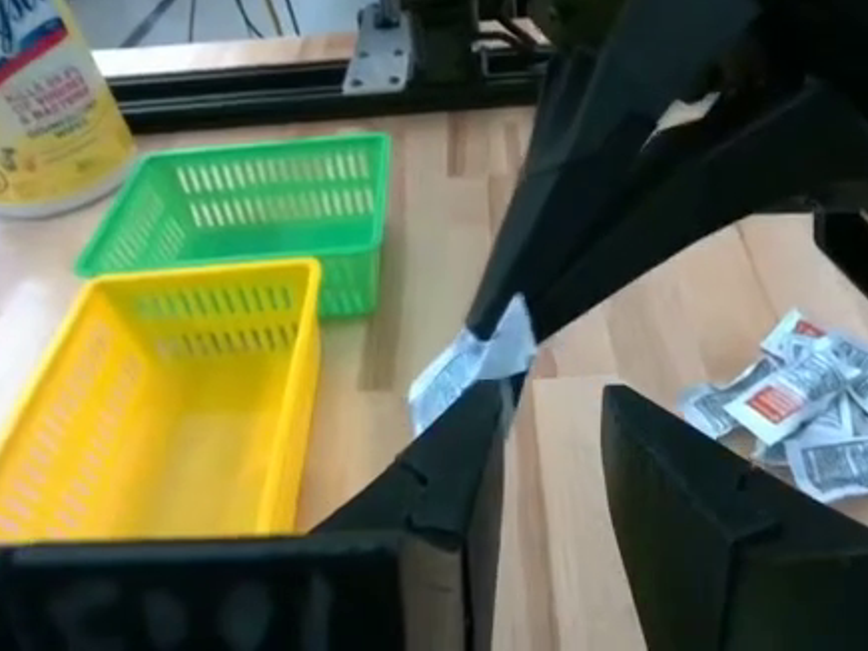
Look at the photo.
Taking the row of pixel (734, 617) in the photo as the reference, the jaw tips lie above it.
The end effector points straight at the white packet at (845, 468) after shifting 13cm to the right and 10cm down.
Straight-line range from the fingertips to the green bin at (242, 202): 36cm.
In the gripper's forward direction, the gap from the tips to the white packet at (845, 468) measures 13cm.
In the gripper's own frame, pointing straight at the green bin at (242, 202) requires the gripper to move down.
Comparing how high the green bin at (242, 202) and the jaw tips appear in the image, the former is higher.
